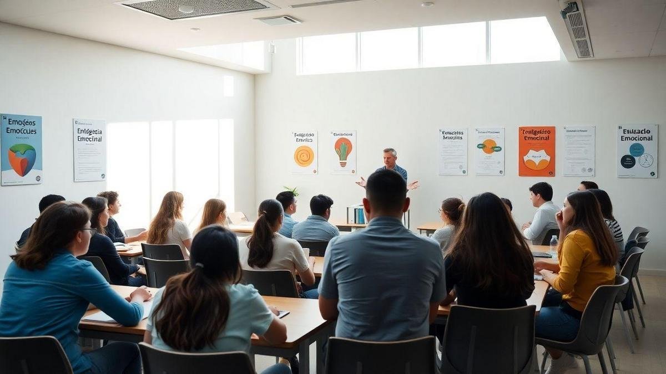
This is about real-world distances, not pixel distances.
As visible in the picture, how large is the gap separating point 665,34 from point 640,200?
253 cm

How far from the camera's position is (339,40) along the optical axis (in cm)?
948

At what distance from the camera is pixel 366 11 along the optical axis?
548cm

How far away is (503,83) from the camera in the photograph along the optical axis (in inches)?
331

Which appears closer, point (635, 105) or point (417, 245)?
point (417, 245)

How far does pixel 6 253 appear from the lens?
589 centimetres

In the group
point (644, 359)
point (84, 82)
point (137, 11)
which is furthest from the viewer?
point (84, 82)

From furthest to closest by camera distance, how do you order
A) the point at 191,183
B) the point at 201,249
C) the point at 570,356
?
the point at 191,183 > the point at 570,356 > the point at 201,249

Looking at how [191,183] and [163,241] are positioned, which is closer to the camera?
[163,241]

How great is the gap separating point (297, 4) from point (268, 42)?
451cm

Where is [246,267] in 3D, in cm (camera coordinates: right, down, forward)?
(-56, 52, 379)

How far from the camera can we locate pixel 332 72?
9461 mm

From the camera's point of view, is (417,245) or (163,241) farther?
(163,241)

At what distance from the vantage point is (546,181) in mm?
8375

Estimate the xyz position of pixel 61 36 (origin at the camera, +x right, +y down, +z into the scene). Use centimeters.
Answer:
(-295, -164, 636)

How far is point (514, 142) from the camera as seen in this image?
841 centimetres

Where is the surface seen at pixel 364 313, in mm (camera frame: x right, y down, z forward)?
(123, 495, 2291)

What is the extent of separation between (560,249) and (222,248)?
2283 mm

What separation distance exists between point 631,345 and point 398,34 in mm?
5903

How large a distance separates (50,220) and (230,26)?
13.0 feet

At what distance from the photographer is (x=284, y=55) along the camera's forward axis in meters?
9.67

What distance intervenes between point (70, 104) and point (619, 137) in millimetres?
6946

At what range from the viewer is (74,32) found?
627 cm
